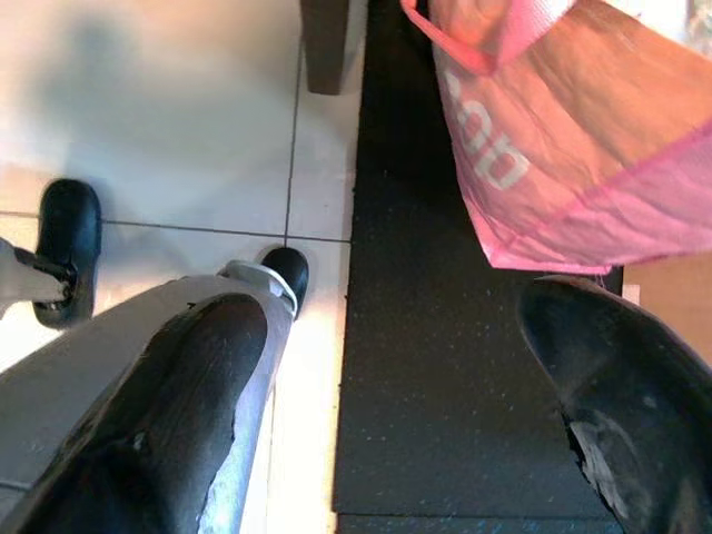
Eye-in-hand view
* **nearest to cam (the spot at pixel (662, 340)|the dark floor mat at (434, 366)):** The spot at pixel (662, 340).
* **distance from the dark floor mat at (434, 366) to the spot at pixel (207, 105):** 45.6 centimetres.
* **the spot at pixel (68, 313) depth (from camera):** 57.3 centimetres.
* **depth at the spot at pixel (350, 147):** 59.6 centimetres.
* **camera depth of the spot at pixel (672, 68):** 21.8 centimetres.
* **the spot at pixel (207, 105) distance from lens:** 58.3 centimetres.
